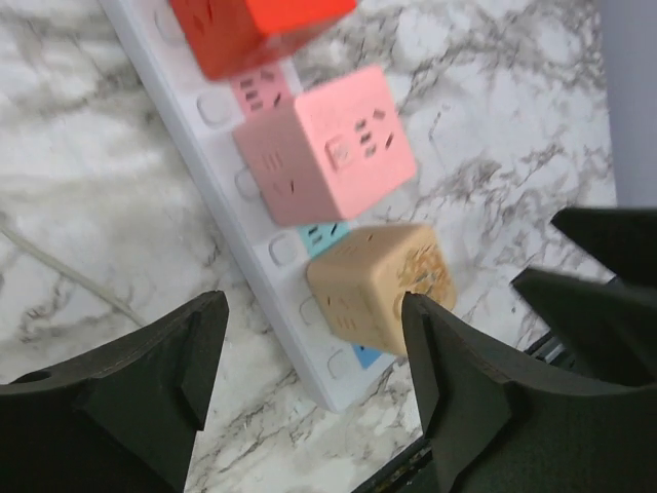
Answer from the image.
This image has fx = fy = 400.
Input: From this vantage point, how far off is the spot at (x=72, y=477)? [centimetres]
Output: Close to 7 centimetres.
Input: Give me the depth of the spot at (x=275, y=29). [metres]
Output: It's about 0.16 metres away.
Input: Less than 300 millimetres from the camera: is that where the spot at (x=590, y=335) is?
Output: yes
